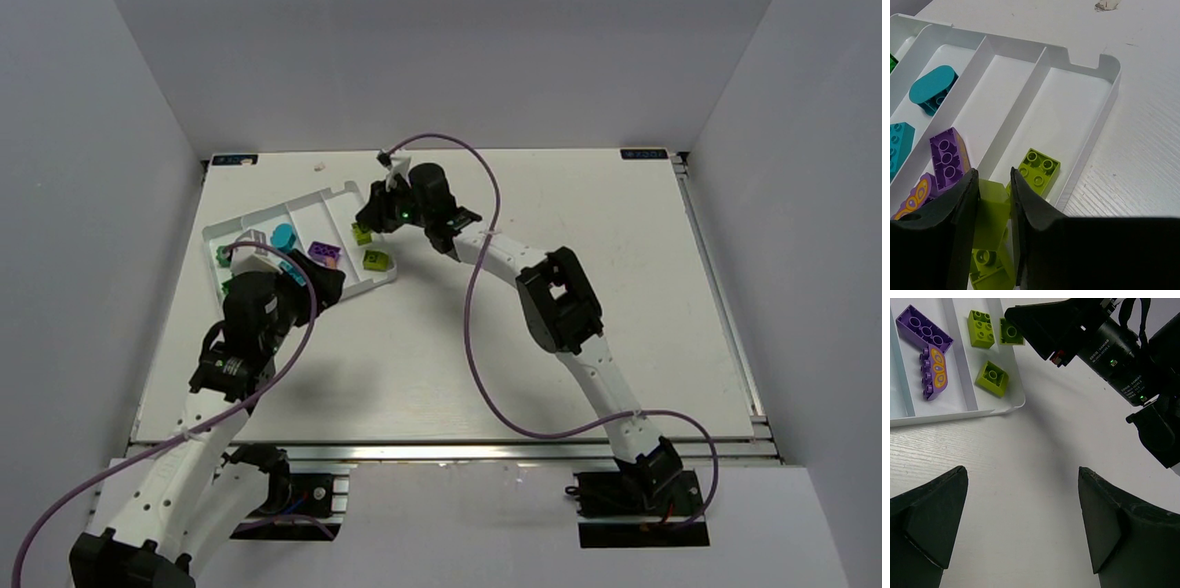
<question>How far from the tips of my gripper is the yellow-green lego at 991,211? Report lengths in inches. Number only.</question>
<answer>0.9</answer>
